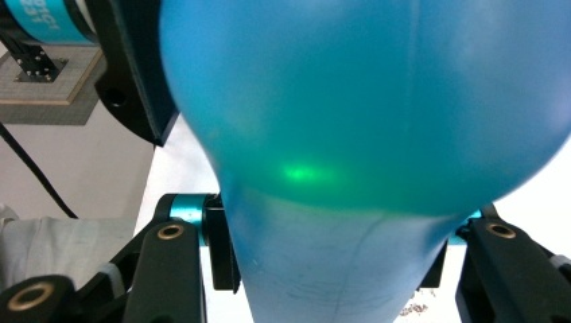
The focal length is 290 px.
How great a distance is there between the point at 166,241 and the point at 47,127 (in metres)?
1.687

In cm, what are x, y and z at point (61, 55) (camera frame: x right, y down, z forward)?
(-130.9, -61.6, 169.9)

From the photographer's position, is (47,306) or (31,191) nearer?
(47,306)

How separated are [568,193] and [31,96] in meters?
2.008

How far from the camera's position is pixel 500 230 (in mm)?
69

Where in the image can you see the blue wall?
(364, 135)

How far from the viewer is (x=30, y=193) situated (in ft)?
3.738

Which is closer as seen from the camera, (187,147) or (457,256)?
(457,256)

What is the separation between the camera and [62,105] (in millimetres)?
1443

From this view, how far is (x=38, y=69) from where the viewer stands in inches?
61.53

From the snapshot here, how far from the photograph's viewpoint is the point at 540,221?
28.9cm

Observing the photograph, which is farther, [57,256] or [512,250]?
[57,256]

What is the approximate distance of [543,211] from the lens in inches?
11.64

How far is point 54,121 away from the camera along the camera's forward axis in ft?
4.504

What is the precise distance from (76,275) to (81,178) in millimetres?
990

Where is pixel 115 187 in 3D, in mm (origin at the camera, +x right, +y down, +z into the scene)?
(-670, 105, 1148)

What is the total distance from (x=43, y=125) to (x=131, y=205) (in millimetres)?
685

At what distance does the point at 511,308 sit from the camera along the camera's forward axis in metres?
0.050
